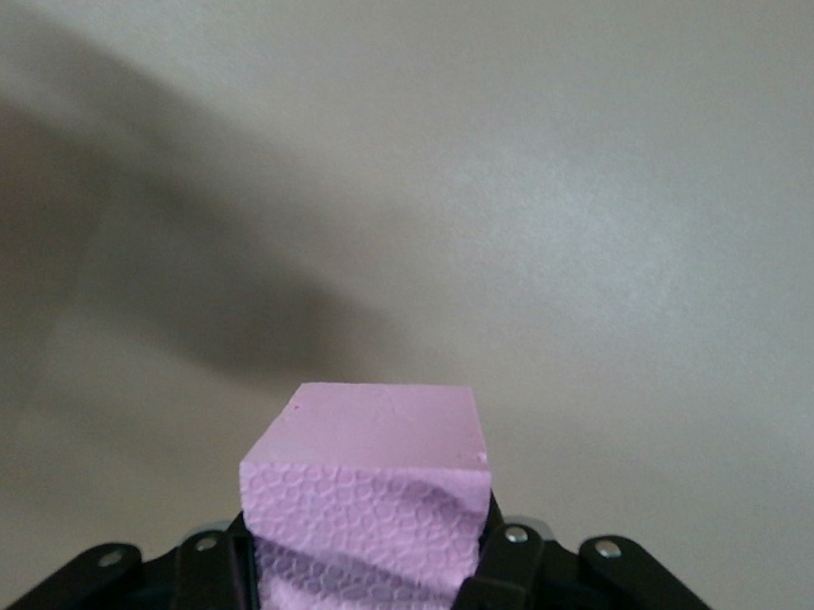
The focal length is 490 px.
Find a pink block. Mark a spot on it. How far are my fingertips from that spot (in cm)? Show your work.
Where the fingertips would meet: pixel (377, 486), depth ~ 16.4 cm
Pink block: pixel (365, 483), depth ~ 11.3 cm
Ahead = object depth - fingertip depth = 11.3 - 16.4 = -5.1 cm
Right of the fingertips ~ 0.1 cm
Down from the fingertips ~ -1.9 cm
Straight-line distance = sqrt(ahead**2 + right**2 + down**2) = sqrt((-5.1)**2 + 0.1**2 + (-1.9)**2) = 5.4 cm
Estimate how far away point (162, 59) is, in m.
0.275
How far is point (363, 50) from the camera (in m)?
0.273
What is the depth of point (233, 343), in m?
0.308
